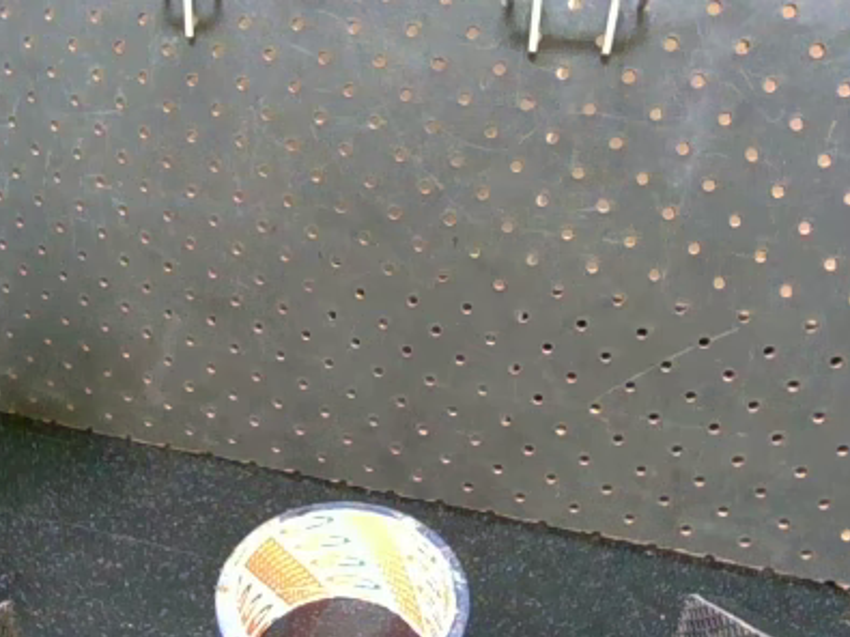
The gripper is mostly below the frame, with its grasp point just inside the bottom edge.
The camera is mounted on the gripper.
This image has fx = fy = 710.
**Question:** Going 30 centimetres along the direction the fingers point: short of the pegboard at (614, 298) still?
A. Yes
B. No
**Answer:** B. No

**Question:** Fingertips to the tape roll, what's the distance?
A. 19.8 centimetres
B. 9.2 centimetres
C. 91.7 centimetres
D. 42.6 centimetres
**Answer:** A. 19.8 centimetres

